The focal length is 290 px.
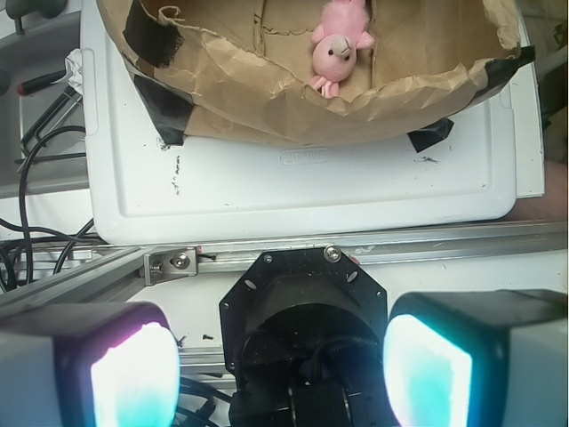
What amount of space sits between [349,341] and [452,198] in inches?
6.78

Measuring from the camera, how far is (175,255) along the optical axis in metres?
0.271

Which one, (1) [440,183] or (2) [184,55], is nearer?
(2) [184,55]

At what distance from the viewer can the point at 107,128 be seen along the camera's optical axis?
0.271 m

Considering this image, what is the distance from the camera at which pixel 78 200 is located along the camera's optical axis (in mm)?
293

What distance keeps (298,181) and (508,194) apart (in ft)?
0.661

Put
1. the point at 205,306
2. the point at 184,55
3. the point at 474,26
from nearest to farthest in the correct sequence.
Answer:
the point at 184,55 < the point at 474,26 < the point at 205,306

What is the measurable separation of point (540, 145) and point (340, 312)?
0.274 metres

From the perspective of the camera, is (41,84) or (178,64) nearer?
(178,64)

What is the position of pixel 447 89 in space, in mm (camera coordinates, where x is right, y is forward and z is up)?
(93, 148, 67)

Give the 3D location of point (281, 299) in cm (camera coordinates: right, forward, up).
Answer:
(0.8, 21.7, -6.0)

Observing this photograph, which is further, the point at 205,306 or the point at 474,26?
the point at 205,306

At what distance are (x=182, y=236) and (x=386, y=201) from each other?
19.3 centimetres

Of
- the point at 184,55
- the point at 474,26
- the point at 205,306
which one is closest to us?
the point at 184,55

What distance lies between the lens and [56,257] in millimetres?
292

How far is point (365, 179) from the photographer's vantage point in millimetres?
271

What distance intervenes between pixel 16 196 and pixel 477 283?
488 mm

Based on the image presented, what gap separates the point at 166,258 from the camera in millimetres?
270

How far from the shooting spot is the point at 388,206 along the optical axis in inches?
10.61

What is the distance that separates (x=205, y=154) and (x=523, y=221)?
1.048ft

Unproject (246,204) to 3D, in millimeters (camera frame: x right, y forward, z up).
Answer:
(-22, 275, 13)

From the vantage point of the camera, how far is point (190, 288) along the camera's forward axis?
303 mm

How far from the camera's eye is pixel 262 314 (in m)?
0.215
